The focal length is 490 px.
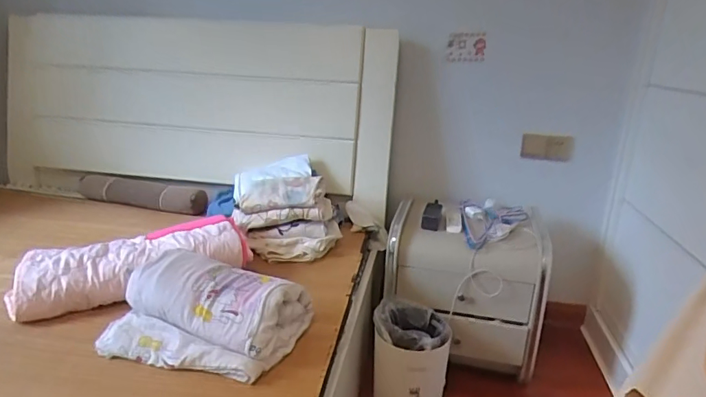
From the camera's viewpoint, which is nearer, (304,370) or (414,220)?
(304,370)

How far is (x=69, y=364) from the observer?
0.926 metres

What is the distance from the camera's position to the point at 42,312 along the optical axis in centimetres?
105.7

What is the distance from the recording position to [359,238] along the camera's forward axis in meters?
1.586

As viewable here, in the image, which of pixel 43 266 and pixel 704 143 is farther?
pixel 704 143

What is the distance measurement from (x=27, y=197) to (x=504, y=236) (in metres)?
1.706

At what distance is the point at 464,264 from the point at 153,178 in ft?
3.921

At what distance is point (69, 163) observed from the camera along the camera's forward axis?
1845 mm

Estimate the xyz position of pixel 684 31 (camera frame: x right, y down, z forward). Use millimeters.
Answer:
(1066, -536, 1564)

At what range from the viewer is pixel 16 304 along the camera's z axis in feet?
3.391

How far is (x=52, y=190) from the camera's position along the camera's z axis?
188.0cm

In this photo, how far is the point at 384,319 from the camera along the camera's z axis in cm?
136.1

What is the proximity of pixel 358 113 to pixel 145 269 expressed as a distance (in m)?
1.173

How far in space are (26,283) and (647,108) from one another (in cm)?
187.3

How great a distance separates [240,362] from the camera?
2.927 feet

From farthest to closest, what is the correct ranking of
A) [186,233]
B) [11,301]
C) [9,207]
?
1. [9,207]
2. [186,233]
3. [11,301]

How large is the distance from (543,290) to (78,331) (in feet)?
3.929

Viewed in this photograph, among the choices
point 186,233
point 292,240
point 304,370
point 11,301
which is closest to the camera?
point 304,370

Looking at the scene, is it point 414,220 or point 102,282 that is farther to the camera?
point 414,220

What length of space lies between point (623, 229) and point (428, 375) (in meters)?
1.022

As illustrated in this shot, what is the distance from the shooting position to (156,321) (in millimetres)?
983

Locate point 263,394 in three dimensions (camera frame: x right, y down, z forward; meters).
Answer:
(-0.157, 0.344, 0.852)

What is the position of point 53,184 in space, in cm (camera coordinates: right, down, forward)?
(-116.4, -5.5, 188.8)
